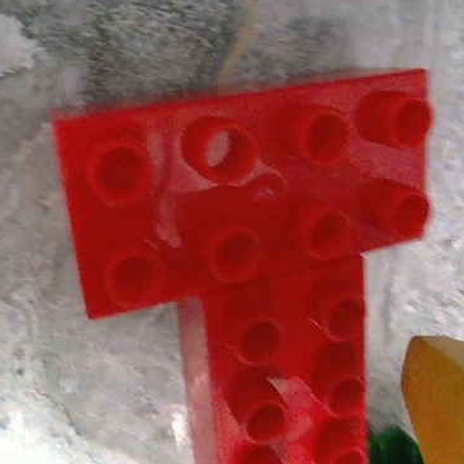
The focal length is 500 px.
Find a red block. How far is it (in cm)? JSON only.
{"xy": [199, 194], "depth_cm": 7.7}
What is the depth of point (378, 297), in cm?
11.7
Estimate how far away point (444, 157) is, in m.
0.114
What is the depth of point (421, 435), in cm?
8.6
